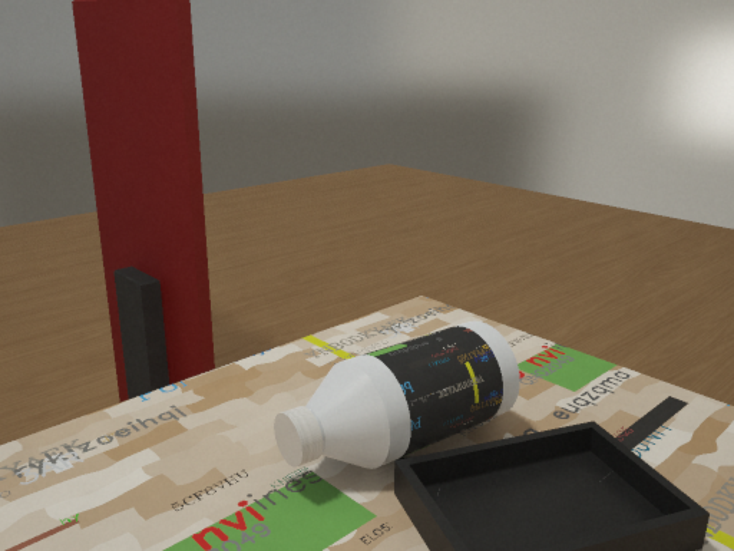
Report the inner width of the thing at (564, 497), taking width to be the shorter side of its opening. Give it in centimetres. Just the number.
7.8
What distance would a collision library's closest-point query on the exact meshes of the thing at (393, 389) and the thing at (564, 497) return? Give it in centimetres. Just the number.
0.6
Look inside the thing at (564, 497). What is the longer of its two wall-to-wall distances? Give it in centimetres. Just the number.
11.7
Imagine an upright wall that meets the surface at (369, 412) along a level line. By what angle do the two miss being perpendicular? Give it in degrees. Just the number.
62
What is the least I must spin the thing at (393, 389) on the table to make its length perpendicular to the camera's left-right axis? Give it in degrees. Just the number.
53
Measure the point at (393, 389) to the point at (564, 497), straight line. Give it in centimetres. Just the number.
10.7
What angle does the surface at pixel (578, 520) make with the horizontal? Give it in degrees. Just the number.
0
